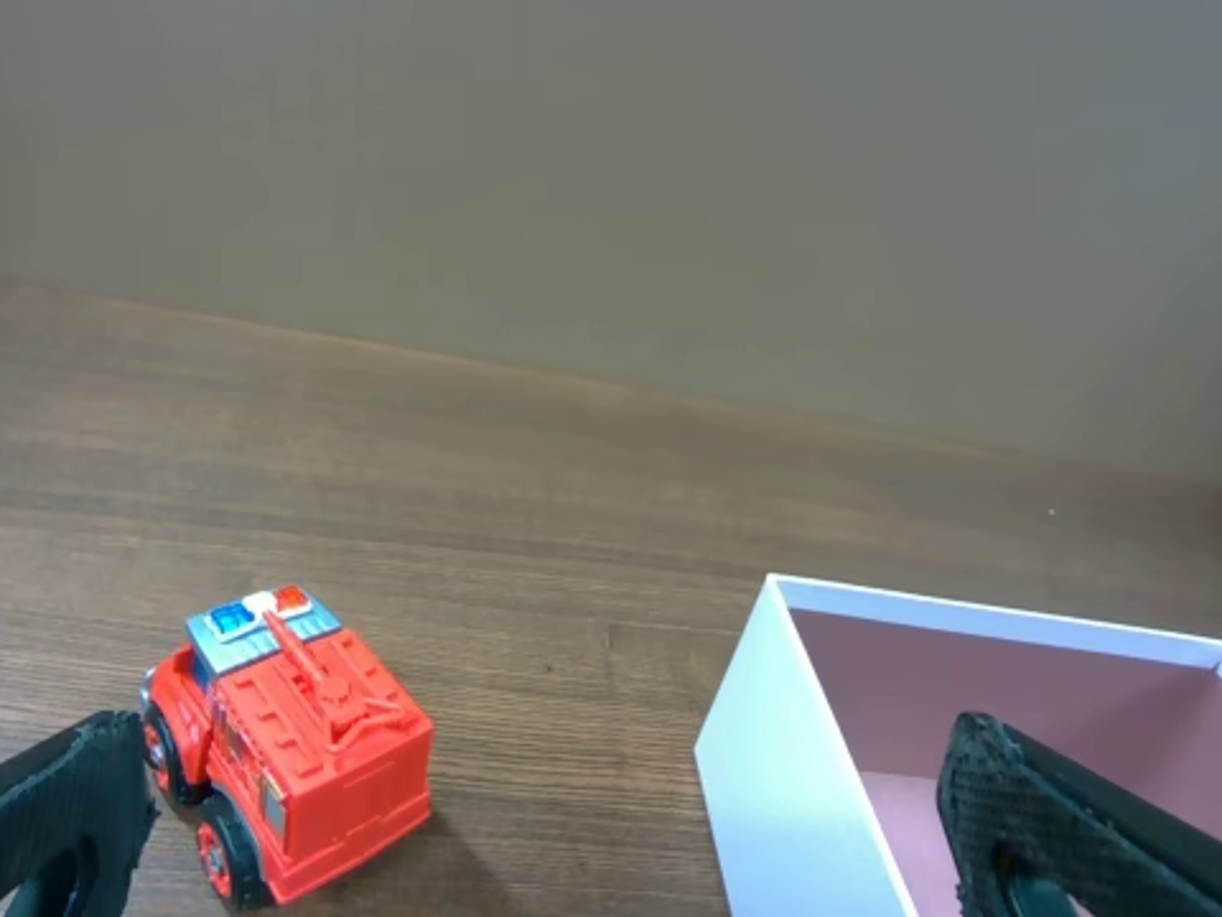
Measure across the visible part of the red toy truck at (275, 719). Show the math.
Real span ~ 7.7 cm
Endpoints: (216, 610), (355, 865)
Apparent span = sqrt((355 - 216)**2 + (865 - 610)**2) = 290 px
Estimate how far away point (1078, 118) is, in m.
0.542
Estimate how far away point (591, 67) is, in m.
0.516
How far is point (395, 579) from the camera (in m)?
0.385
